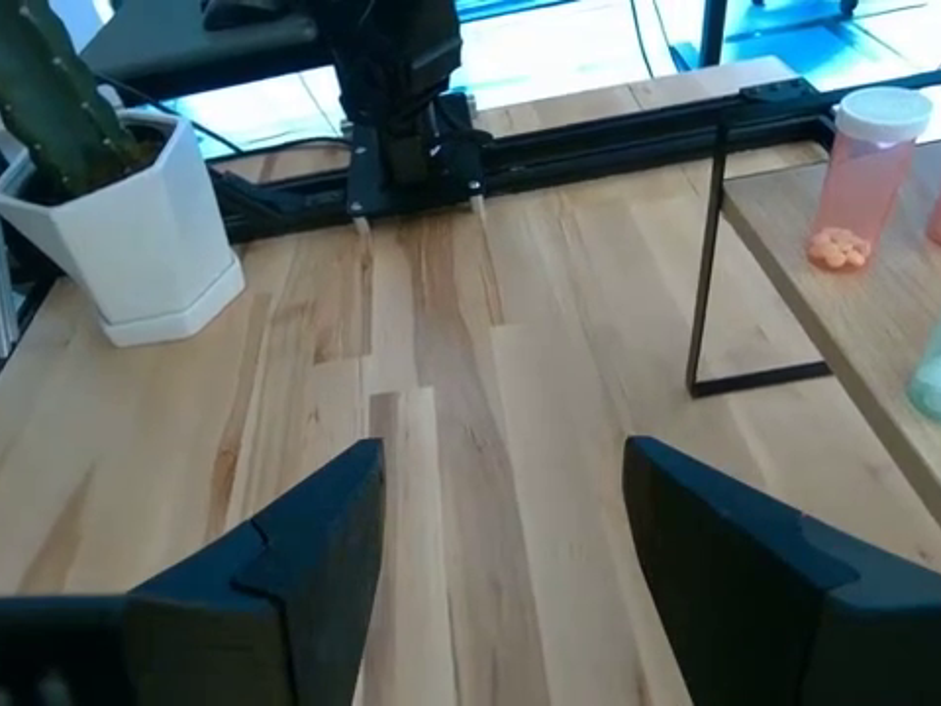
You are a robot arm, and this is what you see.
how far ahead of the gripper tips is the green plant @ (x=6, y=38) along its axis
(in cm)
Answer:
~30.8 cm
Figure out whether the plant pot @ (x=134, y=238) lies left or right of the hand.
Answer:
Left
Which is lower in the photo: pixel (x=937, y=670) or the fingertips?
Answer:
Pixel (x=937, y=670)
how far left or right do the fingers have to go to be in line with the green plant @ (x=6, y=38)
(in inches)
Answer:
Left by 10.6 in
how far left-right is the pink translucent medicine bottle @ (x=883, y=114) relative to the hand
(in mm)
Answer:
Right by 128 mm
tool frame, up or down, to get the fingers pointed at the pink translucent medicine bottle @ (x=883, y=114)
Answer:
Up
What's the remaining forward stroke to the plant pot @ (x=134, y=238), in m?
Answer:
~0.347 m
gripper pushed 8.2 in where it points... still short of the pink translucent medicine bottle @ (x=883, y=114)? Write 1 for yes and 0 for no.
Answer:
0
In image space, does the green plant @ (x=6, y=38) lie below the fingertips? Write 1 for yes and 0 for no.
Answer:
0
